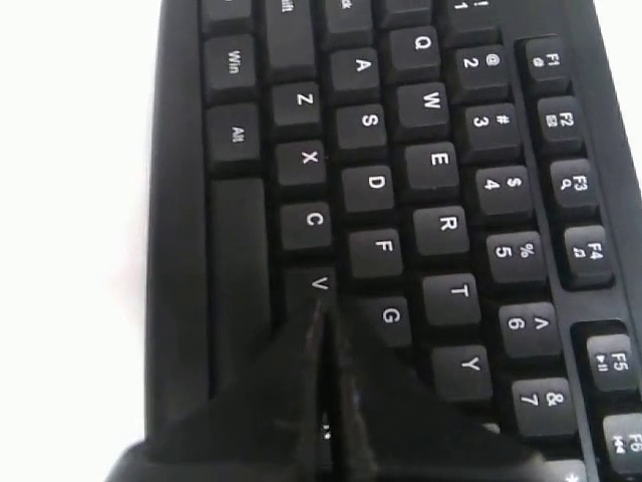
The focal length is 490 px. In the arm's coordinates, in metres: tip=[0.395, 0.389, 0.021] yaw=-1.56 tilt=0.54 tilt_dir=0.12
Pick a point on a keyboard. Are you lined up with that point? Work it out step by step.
Keyboard: pixel (415, 163)
Spot straight below the gripper: (328, 354)
Offset right in the image ≈ 0.025 m
Offset up in the image ≈ 0.055 m
Image right, in the arm's axes = (cos(yaw), sin(yaw)) = (cos(-1.56), sin(-1.56)) = (0.011, -1.000)
Image up, in the arm's axes = (-sin(yaw), cos(yaw)) = (1.000, 0.011)
Move = offset right × image right + offset up × image up = 0.025 × (0.011, -1.000) + 0.055 × (1.000, 0.011) = (0.055, -0.024) m
Target = tip + move = (0.395, 0.389) + (0.055, -0.024) = (0.450, 0.365) m
Distance to move = √(0.055² + (-0.024)²) = 0.060 m
Lined up (within 0.02 m)? 0.060 ≥ 0.02, so no
